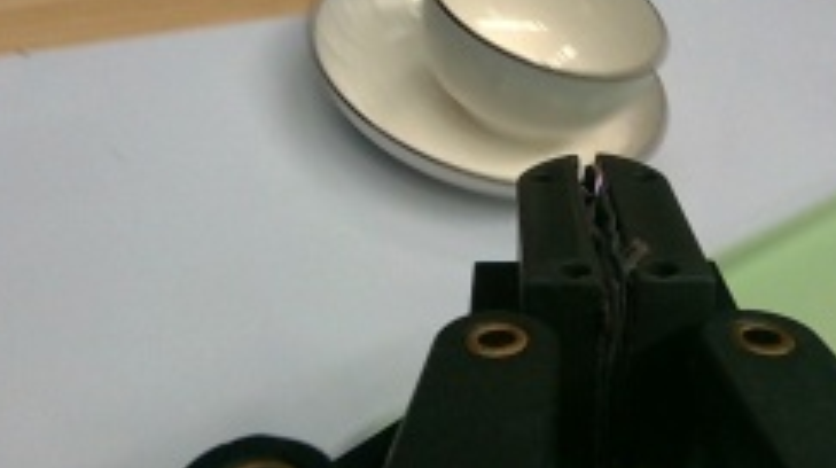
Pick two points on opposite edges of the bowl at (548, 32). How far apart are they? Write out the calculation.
True size ≈ 11.1 cm
Opposite edges: (431, 36), (665, 36)
Size in the image = 665 - 431 = 234 px
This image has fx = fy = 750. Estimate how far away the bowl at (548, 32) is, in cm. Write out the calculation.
Distance = focal length · true size / size in the image = 750 · 11.1 / 234 = 35.6 cm
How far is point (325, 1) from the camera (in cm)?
36.4
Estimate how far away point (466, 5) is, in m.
0.37
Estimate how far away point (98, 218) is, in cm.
28.0
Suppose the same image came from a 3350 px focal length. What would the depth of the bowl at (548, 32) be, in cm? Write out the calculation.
Distance = focal length · true size / size in the image = 3350 · 11.1 / 234 = 158.9 cm
